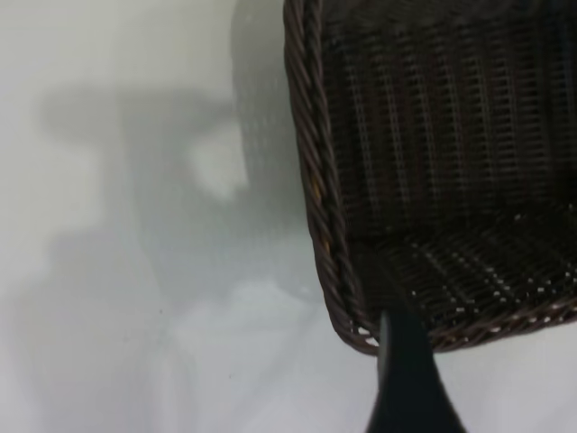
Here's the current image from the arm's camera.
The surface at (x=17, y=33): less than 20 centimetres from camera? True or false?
false
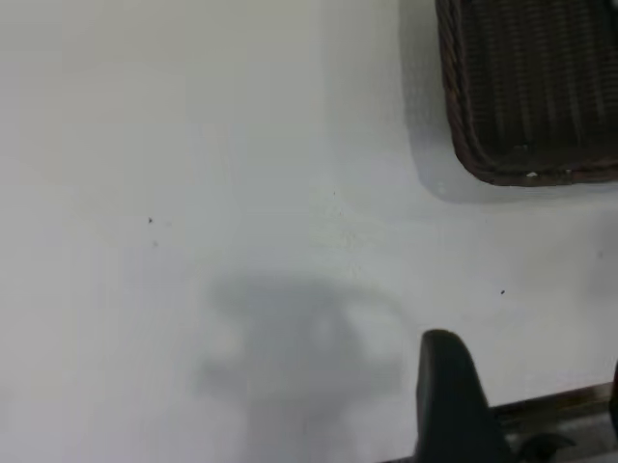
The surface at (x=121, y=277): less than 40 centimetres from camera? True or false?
false
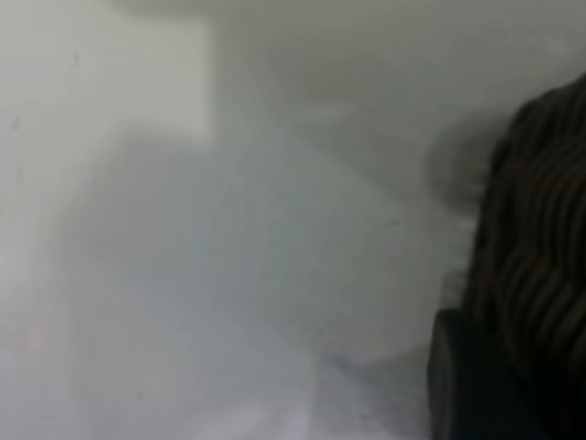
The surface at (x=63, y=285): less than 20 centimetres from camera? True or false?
true
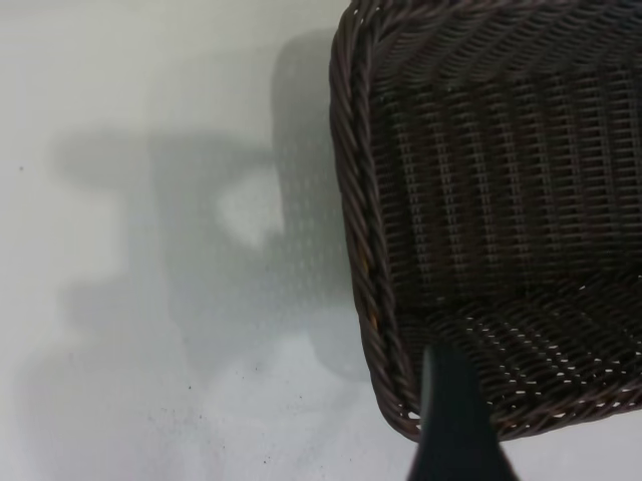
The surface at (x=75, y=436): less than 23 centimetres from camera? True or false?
false
